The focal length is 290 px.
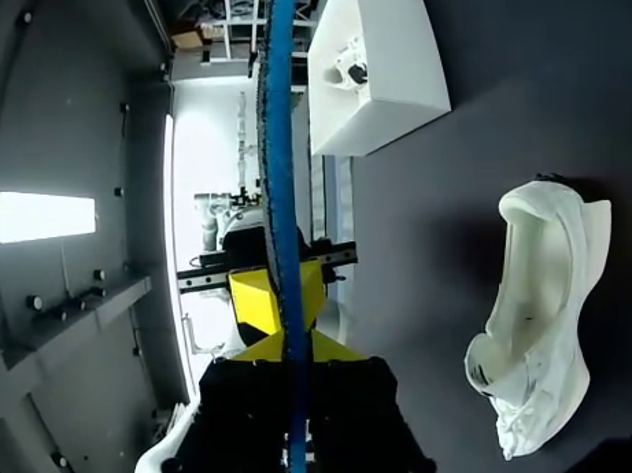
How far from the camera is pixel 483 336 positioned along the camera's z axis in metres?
0.19

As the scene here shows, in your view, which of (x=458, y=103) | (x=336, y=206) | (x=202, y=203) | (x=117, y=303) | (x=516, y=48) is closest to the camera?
(x=516, y=48)

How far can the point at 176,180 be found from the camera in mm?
4424

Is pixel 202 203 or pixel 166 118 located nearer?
pixel 202 203

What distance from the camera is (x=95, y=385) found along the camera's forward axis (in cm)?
266.0

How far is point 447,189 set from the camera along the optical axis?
1.367 ft

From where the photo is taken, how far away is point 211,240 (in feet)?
5.16

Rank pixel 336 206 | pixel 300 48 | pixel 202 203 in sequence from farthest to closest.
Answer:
1. pixel 300 48
2. pixel 202 203
3. pixel 336 206

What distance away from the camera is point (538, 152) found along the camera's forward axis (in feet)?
0.78

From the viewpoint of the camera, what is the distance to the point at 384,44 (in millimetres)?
338

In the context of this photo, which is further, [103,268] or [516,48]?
[103,268]

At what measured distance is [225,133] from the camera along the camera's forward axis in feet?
14.59

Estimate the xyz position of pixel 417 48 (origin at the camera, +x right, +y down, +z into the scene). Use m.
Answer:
(0.161, -0.285, 0.354)

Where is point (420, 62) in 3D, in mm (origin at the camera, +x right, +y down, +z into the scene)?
(161, -259, 356)

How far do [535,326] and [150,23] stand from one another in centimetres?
500.2

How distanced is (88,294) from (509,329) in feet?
13.70

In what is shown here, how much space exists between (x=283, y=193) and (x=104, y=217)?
4.65 meters

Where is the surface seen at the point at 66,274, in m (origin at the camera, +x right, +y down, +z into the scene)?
(-2.950, 0.501, 2.450)

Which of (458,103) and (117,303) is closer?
(458,103)

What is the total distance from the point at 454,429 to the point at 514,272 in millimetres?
337

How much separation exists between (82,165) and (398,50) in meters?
4.09

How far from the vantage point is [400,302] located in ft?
1.92

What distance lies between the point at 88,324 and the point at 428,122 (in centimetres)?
349.0
